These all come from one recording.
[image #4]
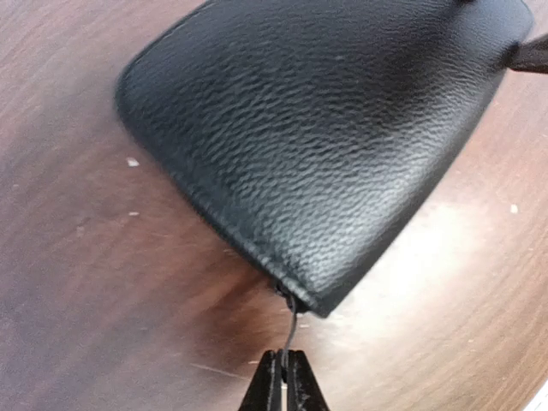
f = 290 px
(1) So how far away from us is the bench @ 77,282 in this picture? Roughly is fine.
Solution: 11 cm
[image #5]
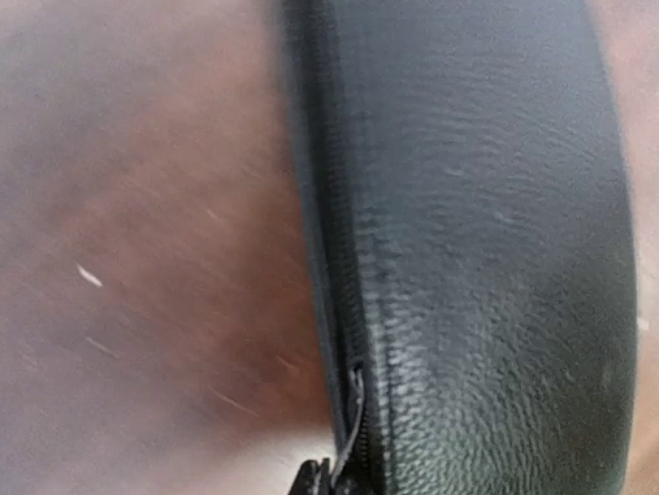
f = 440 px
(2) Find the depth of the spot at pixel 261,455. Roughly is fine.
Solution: 13 cm
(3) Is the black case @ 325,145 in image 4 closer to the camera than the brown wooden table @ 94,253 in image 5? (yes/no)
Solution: yes
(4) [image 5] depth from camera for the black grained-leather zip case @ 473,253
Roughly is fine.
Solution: 10 cm
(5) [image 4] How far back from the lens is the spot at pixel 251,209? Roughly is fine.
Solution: 9 cm
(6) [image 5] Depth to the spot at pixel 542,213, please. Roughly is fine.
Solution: 11 cm
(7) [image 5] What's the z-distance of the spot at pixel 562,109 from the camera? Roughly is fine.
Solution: 11 cm
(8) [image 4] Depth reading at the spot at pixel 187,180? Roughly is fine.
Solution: 9 cm
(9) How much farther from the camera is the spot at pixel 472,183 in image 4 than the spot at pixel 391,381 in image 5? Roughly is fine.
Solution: 2 cm
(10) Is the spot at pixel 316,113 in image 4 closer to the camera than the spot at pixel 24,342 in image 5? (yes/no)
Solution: yes
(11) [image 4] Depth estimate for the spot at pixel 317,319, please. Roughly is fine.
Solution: 12 cm
